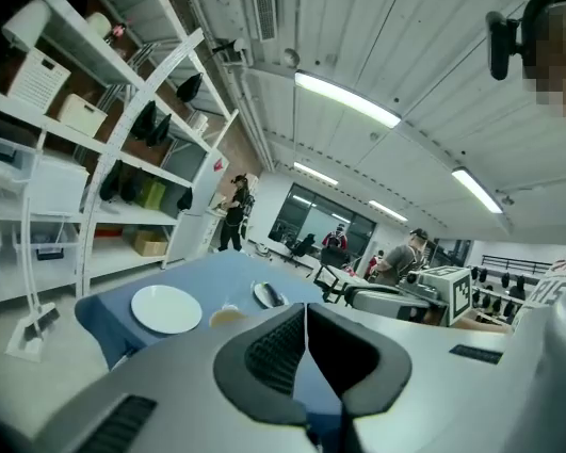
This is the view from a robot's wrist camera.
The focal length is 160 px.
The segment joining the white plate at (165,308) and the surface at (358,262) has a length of 18.0 ft.
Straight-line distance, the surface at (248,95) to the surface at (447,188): 12.1 ft.
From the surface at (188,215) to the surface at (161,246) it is 1.5 ft.
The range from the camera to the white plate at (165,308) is 1.0 ft.
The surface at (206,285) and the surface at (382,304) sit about 1.6 ft from each other.
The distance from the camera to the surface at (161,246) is 5.0 ft.
